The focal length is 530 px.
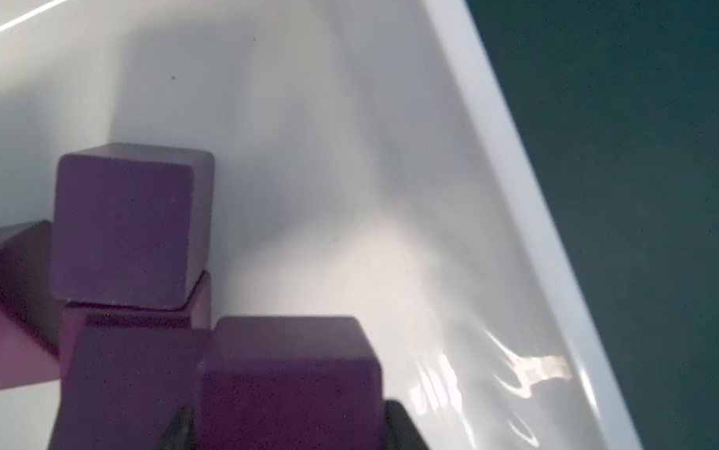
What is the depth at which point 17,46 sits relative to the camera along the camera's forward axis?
12.3 centimetres

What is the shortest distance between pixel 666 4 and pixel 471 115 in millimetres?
104

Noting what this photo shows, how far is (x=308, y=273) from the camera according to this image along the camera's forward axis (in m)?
0.147

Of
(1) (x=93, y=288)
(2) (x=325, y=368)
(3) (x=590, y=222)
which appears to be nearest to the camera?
(2) (x=325, y=368)

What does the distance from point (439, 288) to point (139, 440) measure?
0.269ft

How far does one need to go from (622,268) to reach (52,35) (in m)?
0.165

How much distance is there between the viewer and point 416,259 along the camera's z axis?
5.84 inches

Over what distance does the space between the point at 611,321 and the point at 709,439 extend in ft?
0.135

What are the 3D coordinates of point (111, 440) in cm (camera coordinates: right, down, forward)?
(-4.6, 3.6, 9.7)

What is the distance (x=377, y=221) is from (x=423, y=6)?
0.245 feet

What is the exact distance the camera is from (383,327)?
0.501 feet

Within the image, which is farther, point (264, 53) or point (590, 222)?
point (590, 222)

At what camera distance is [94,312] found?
0.361 ft

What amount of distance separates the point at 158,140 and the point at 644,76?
13.3cm

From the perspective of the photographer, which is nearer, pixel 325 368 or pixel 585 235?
pixel 325 368

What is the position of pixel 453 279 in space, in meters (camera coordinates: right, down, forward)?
(0.023, 0.012, 0.144)

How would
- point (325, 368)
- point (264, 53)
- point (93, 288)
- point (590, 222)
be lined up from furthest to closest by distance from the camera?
point (590, 222) → point (264, 53) → point (93, 288) → point (325, 368)

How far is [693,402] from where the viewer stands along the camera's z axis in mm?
169

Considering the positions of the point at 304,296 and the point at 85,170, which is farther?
the point at 304,296

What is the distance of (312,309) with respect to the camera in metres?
0.149

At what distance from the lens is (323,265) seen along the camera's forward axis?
0.147 meters

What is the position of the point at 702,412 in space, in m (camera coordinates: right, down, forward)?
(0.091, 0.046, 0.170)

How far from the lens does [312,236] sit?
145 millimetres
